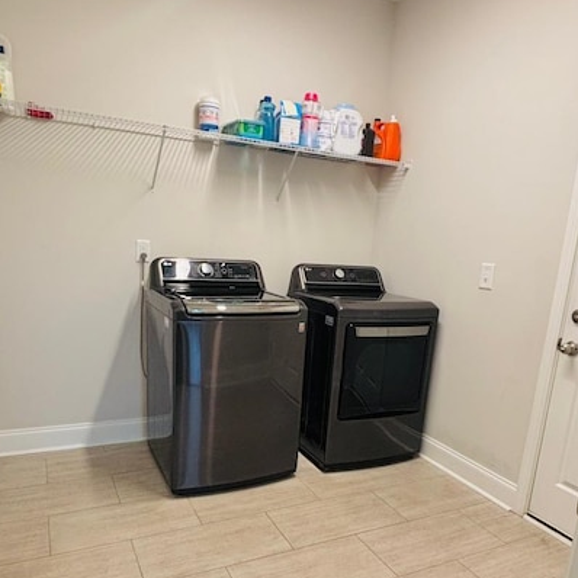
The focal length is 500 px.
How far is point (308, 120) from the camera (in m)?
2.729
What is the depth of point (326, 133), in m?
2.793
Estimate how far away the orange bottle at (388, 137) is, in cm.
299.4
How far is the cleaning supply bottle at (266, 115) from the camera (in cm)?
268.0
